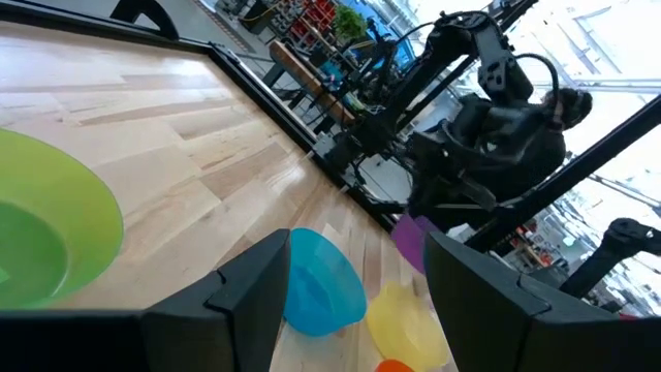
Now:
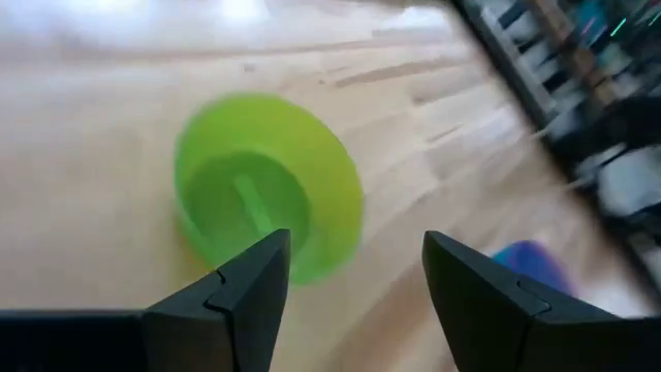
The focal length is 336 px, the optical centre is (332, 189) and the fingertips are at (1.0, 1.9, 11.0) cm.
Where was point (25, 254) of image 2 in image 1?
out of view
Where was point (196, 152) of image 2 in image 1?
out of view
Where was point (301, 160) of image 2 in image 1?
[42, 197]
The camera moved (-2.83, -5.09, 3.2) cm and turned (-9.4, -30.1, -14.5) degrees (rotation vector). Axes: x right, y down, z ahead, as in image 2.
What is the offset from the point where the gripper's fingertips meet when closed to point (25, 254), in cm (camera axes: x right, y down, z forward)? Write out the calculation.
Match in image 1: out of view, so can't triangulate
Estimated depth ≈ 15.3 cm
Right of the camera ≈ -14.2 cm
Down from the camera ≈ 3.0 cm
From the fingertips = (right, down, depth) - fingertips = (-14.2, 3.0, 15.3) - (1.0, 1.9, 11.0) = (-15.2, 1.1, 4.3) cm
If I closed now, would that point be between the fingertips? no
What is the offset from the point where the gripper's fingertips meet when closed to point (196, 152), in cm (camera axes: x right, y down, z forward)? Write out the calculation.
Match in image 1: out of view, so can't triangulate
Estimated depth ≈ 20.4 cm
Right of the camera = (x - centre x) · depth / focal length = (196 - 332) · 20.4 / 336 = -8.3 cm
Down from the camera = (y - centre y) · depth / focal length = (152 - 189) · 20.4 / 336 = -2.2 cm
From the fingertips = (right, down, depth) - fingertips = (-8.3, -2.2, 20.4) - (1.0, 1.9, 11.0) = (-9.3, -4.1, 9.4) cm
If I closed now, would that point be between the fingertips? no
